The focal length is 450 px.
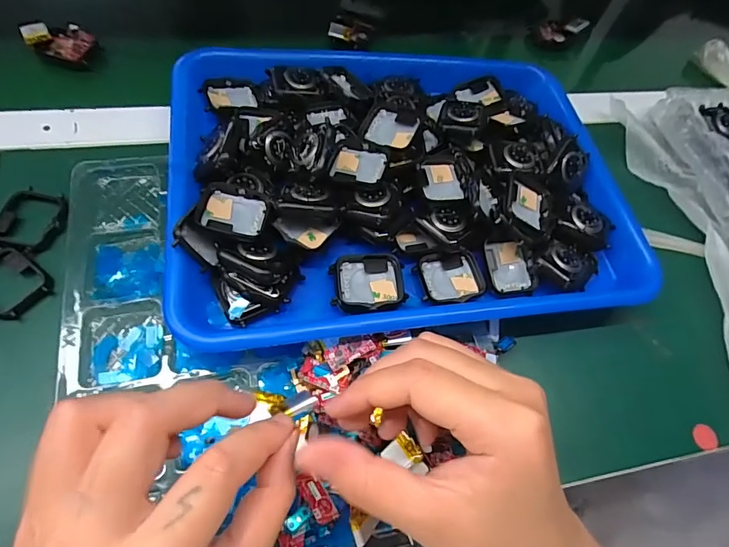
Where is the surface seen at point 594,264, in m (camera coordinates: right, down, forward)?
(0.166, -0.006, 0.322)

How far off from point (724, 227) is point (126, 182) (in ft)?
1.530

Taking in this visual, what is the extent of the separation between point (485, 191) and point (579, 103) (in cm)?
20.1

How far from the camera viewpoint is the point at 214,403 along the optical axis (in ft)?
0.529

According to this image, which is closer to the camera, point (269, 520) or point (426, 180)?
point (269, 520)

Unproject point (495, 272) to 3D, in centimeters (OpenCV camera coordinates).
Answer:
(9.2, -0.1, 31.2)

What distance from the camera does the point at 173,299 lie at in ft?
0.831

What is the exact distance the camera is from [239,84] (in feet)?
1.172

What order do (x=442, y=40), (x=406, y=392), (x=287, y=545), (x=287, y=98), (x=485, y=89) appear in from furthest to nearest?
(x=442, y=40)
(x=485, y=89)
(x=287, y=98)
(x=287, y=545)
(x=406, y=392)

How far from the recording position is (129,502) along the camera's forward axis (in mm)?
134

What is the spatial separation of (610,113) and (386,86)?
0.741 feet

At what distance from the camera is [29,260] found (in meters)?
0.285

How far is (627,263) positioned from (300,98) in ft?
0.885

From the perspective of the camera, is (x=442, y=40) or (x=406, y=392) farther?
(x=442, y=40)

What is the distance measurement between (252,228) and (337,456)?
16.3 centimetres

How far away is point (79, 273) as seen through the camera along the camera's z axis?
28.2 cm

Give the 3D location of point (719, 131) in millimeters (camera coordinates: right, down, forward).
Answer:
(286, -115, 360)

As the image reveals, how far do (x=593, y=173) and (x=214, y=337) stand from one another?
12.11 inches

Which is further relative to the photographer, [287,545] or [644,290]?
[644,290]

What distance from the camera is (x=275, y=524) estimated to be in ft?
0.559

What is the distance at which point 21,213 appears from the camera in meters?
0.303

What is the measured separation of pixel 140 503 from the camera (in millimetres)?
137

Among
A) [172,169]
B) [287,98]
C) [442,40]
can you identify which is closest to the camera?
[172,169]
